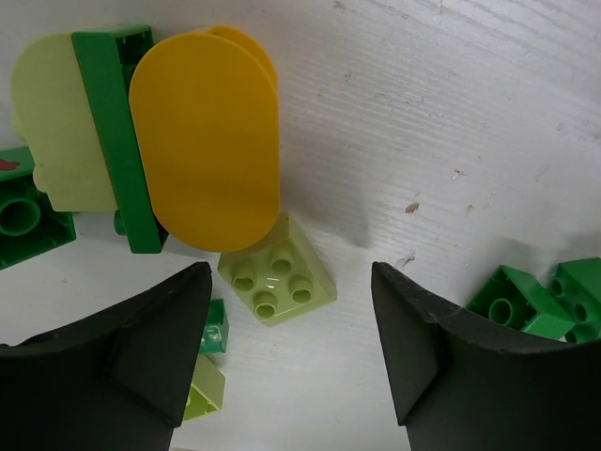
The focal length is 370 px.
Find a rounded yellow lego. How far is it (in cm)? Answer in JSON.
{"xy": [203, 94], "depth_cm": 9.2}
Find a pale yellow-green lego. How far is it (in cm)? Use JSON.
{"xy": [53, 119], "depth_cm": 9.4}
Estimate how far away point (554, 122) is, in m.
0.135
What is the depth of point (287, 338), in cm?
18.8
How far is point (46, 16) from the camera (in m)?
0.108
